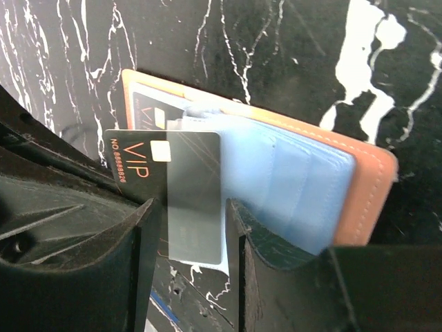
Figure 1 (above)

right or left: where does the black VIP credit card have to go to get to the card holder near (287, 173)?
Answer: right
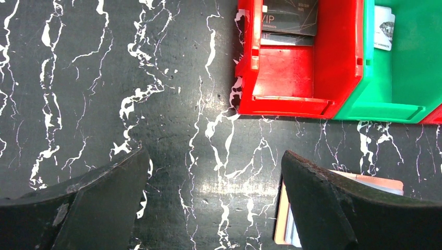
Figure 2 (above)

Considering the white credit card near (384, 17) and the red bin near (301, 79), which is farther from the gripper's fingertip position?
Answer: white credit card
